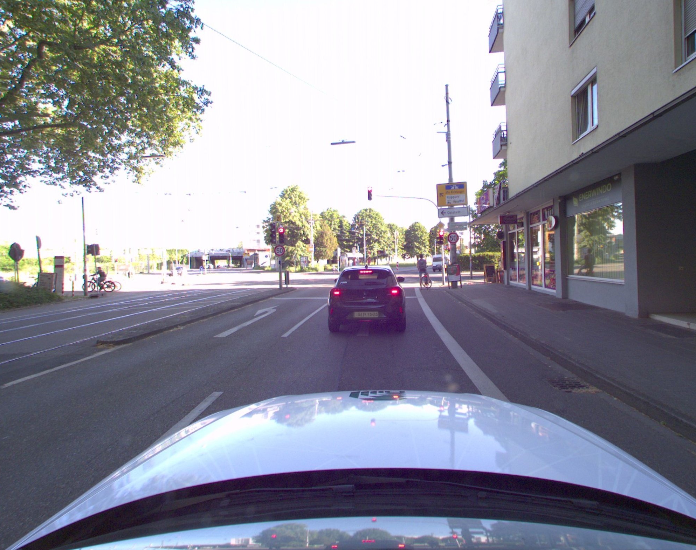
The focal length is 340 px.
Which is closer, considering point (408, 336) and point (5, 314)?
point (408, 336)

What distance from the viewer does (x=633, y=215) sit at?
21.7 ft

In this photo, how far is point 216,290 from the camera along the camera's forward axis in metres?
21.0

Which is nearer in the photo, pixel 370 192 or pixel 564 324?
pixel 564 324

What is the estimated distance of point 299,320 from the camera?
9011 millimetres

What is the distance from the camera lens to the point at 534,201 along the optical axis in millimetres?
10923

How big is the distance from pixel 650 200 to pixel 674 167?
31.6 inches

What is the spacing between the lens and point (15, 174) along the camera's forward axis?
18.2 metres

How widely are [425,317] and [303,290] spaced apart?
10.9 meters

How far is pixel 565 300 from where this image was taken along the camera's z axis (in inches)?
376

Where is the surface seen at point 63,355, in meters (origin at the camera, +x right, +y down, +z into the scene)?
(-4.75, 1.32, 6.15)

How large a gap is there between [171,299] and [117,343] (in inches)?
397

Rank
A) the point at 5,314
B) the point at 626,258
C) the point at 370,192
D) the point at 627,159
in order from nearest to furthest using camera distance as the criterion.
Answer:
the point at 627,159 → the point at 626,258 → the point at 5,314 → the point at 370,192

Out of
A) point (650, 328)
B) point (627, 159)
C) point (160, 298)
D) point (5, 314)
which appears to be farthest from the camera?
point (160, 298)

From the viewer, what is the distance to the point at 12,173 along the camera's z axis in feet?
63.5

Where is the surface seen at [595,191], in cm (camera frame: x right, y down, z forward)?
(637, -212, 817)

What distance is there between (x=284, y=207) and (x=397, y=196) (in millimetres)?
40302

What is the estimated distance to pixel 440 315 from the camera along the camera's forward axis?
30.0 feet

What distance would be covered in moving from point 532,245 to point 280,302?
33.4ft

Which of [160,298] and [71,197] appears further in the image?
[71,197]

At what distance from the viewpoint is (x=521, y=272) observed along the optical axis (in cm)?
1432

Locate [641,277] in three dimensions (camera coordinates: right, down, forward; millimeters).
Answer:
(6104, 57, 6608)

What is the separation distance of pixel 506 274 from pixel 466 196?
14.3 ft
